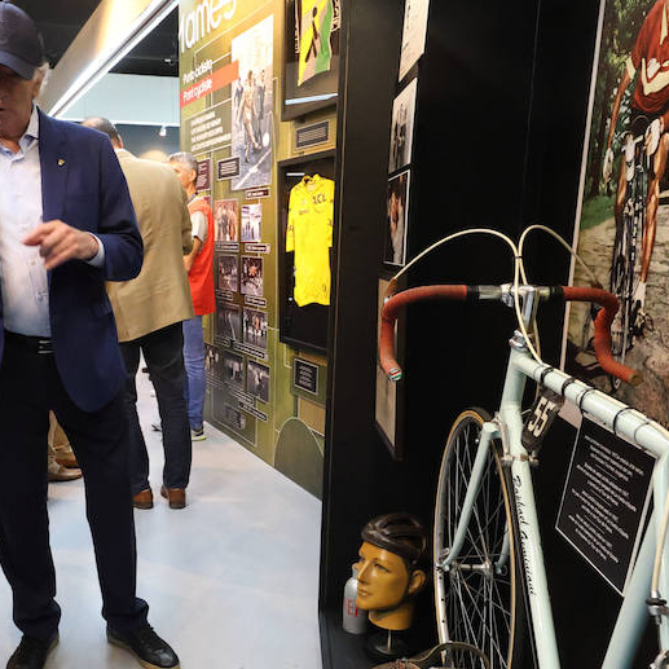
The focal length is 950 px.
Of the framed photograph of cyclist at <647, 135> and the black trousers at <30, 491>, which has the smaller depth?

The framed photograph of cyclist.

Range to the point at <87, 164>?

2.10 metres.

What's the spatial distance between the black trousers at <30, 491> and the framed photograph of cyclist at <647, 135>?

1.54 metres.

